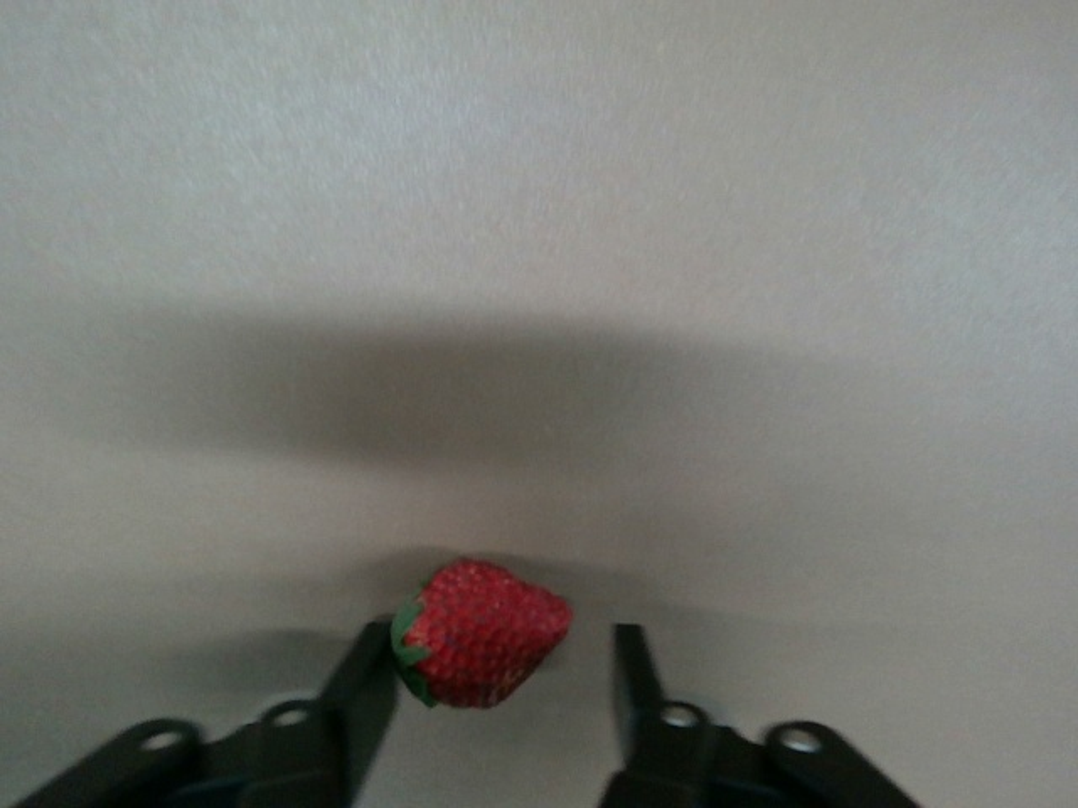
With the gripper opened to 5 cm, will the strawberry at pixel (477,630) fit between the fingers?
=> Yes.
Estimate the distance between the camera and the strawberry at pixel (477,630). Measure in centimeters. Reply in plain English.
=> Maybe 14.2 cm.
